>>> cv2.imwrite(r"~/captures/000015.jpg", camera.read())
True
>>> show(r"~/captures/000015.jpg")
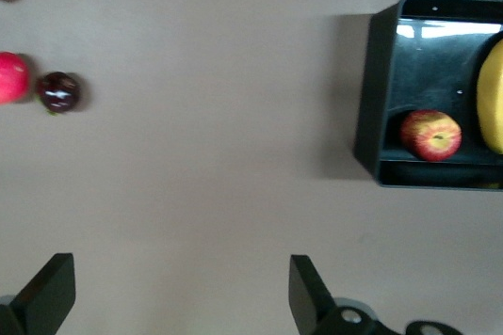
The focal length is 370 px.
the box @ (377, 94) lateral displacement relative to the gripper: right: 24.1 cm
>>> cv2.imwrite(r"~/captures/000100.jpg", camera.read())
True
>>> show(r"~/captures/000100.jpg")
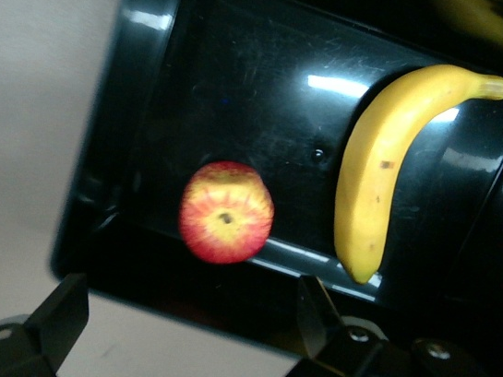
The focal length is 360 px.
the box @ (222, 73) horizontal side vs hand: right
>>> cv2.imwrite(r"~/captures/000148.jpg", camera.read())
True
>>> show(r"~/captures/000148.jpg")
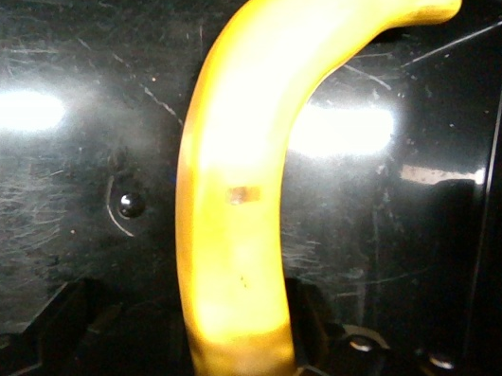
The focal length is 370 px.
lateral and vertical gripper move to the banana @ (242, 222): right: 1.8 cm, then up: 5.0 cm
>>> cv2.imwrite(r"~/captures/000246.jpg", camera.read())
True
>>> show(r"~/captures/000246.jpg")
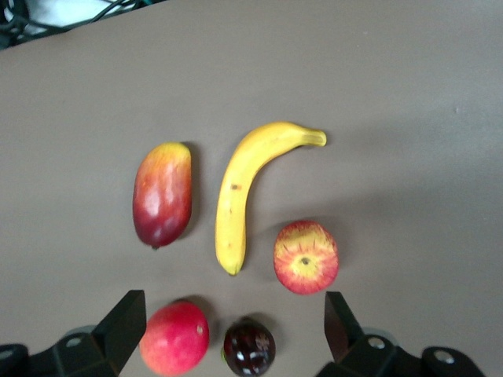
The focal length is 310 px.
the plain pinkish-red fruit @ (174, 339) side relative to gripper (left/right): left
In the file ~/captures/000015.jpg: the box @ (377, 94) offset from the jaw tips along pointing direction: 33.3 cm
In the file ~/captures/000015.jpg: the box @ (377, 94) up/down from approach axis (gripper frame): up: 8.9 cm
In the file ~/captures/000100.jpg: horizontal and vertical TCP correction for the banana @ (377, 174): right: 13.0 cm, then up: 4.2 cm
